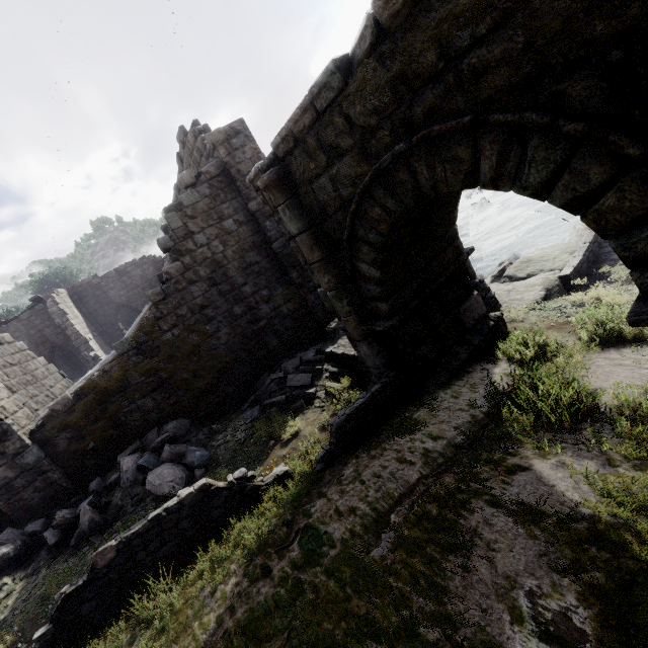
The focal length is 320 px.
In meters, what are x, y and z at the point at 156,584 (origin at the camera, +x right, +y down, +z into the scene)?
(-2.36, 3.67, 4.57)

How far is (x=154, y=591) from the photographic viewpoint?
4.51 metres

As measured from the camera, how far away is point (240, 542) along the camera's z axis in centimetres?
486

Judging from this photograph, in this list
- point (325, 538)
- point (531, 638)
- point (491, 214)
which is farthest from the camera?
point (491, 214)

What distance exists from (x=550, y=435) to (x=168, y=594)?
5.77 m

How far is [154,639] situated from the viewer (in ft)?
13.0

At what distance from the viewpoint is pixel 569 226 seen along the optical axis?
59.1 feet

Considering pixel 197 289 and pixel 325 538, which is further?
pixel 197 289

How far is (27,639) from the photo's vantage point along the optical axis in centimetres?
517

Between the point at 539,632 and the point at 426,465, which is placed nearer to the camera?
the point at 539,632

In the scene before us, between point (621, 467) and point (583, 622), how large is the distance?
185 cm

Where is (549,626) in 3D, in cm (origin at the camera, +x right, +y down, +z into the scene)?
(186, 250, 268)

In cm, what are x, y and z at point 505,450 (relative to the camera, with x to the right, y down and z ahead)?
(255, 177, 454)

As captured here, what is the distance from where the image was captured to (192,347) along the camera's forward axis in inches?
395

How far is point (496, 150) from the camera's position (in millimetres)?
3225

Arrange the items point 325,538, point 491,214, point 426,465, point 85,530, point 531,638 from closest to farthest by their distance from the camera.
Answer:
1. point 531,638
2. point 325,538
3. point 426,465
4. point 85,530
5. point 491,214

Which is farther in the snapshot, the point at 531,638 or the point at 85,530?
the point at 85,530

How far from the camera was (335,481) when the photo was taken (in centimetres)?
519

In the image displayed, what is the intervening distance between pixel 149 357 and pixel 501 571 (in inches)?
374

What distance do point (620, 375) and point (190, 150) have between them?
14050mm

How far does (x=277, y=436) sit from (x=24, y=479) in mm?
6487

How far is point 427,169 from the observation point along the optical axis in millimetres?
3867

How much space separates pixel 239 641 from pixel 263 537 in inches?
48.5
